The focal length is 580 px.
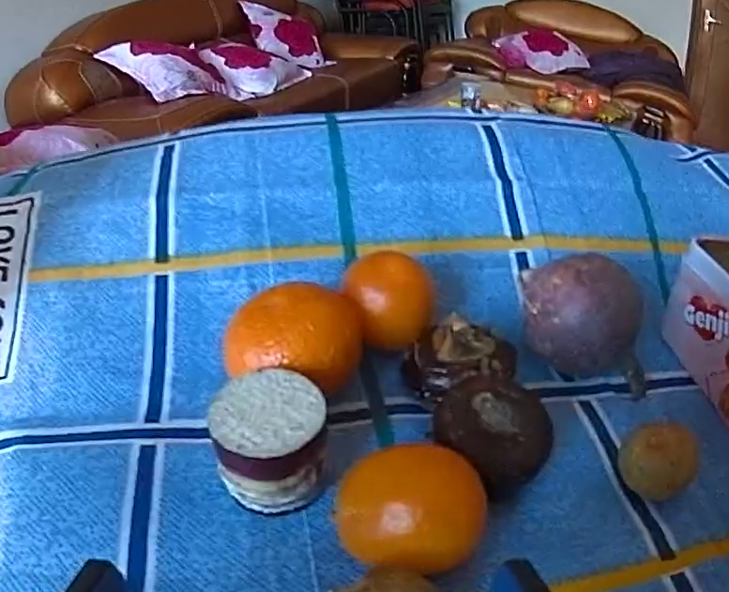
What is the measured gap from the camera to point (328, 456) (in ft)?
0.584

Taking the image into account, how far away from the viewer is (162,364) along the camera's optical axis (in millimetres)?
210

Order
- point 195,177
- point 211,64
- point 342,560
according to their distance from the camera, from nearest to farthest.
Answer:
point 342,560, point 195,177, point 211,64

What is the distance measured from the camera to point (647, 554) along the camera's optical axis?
0.145 m

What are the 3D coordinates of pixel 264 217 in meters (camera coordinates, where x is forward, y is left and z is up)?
(0.247, 0.043, 0.035)

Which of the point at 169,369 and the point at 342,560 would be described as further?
the point at 169,369

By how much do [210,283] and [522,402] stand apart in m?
0.134

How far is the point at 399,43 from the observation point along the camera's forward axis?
3218 mm

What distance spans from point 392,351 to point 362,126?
0.122 metres

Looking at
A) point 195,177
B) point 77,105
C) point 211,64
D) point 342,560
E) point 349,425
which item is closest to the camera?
point 342,560

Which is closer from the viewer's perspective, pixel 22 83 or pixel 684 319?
pixel 684 319

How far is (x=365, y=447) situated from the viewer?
0.182 meters

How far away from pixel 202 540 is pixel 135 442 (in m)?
0.046

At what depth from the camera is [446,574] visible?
0.141 meters

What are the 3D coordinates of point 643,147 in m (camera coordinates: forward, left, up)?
(0.299, -0.160, 0.092)

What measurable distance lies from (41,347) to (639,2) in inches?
168.92

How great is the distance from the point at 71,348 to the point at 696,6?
4411 millimetres

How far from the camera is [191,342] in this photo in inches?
8.58

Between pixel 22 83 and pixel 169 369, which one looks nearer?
pixel 169 369

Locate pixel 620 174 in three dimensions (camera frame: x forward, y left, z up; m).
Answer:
(0.283, -0.137, 0.070)

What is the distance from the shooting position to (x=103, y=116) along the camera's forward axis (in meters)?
1.791

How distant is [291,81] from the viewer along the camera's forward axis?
2406mm

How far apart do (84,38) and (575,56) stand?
2552mm
